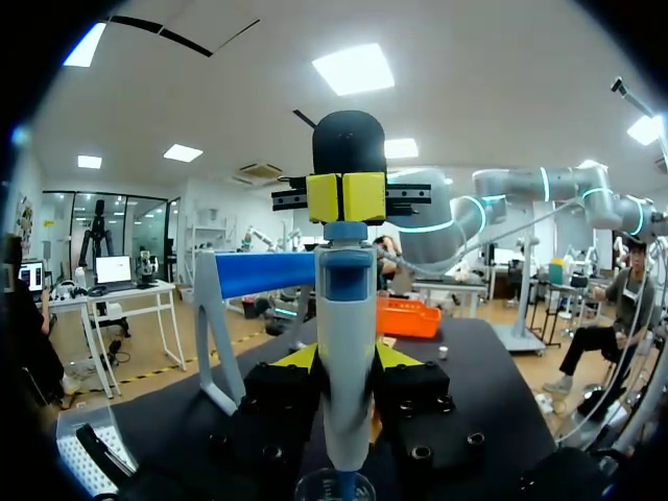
Distance of the surface at <526, 306> from the lens? Roughly is fine. Write numbers in words.
one hundred eighty-nine centimetres

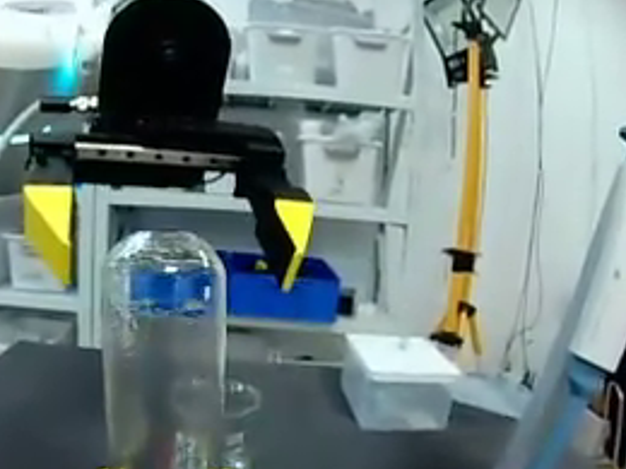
Distance of the surface at <311, 450> from the lens? Roughly is fine. Write numbers in words.
forty-four centimetres

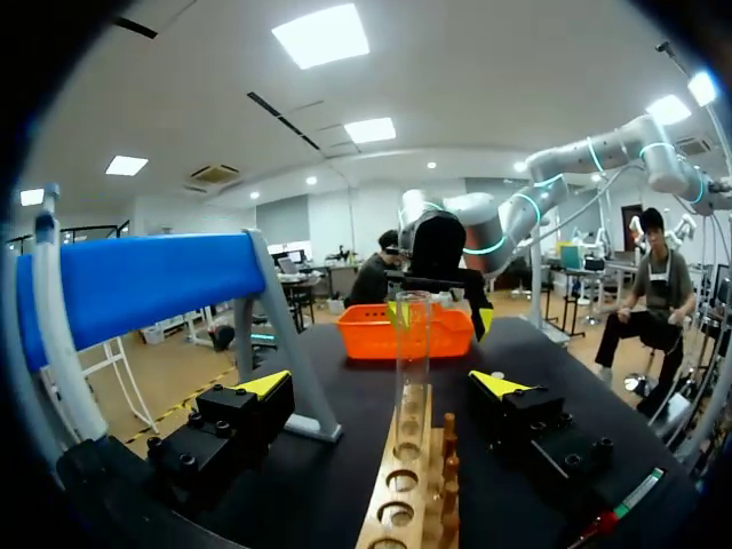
Distance of the surface at <554, 129> from the lens? Roughly is fine. Write numbers in words.
two hundred nineteen centimetres

